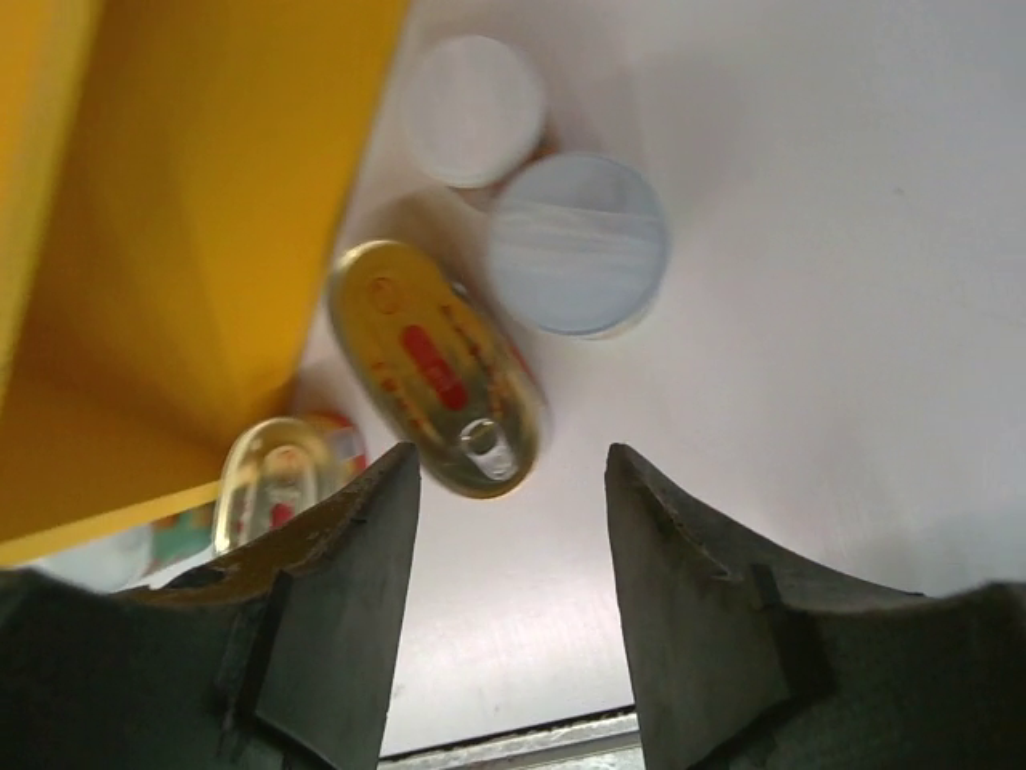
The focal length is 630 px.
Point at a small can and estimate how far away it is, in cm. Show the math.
Position in the image: (286, 464)
Edge pixels: (218, 500), (354, 432)
Size in pixels = √((354 − 218)² + (500 − 432)²) = 152 px
Actual size ≈ 8.1 cm
Distance = focal length × actual size / size in pixels = 630 × 8.1 / 152 = 33.6 cm
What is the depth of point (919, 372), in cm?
30.3
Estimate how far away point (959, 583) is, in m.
0.304
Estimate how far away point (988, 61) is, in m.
0.291
